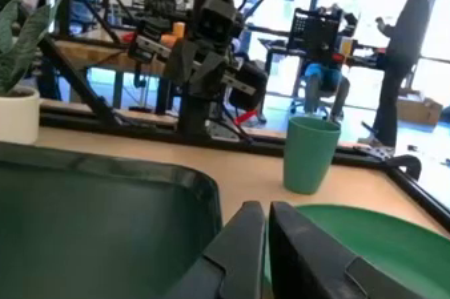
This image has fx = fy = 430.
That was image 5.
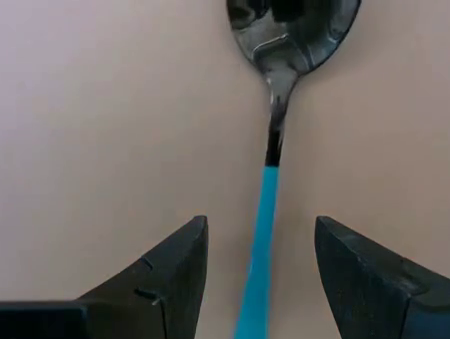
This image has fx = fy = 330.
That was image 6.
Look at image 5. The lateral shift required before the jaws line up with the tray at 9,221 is 245 mm to the left.
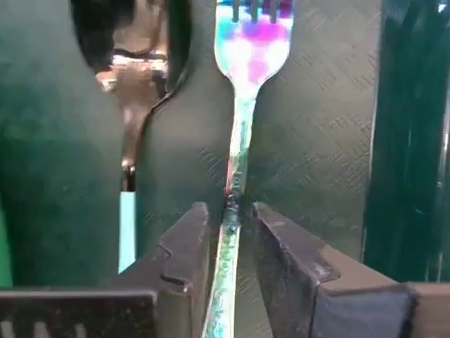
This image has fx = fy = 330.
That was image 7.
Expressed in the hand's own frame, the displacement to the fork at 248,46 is 3 mm to the right, 55 mm up and 17 mm forward.
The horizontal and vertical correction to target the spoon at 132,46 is 35 mm to the left and 55 mm up.
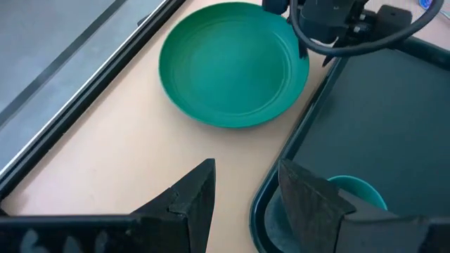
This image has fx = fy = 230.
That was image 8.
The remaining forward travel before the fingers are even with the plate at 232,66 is 353 mm.
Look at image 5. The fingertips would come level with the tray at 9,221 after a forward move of 300 mm.
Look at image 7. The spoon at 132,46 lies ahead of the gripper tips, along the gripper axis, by 21 mm.
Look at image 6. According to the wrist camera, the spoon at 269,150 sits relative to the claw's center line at 24 mm up.
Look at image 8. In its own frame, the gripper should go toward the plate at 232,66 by 1 mm to the left and 17 mm up.
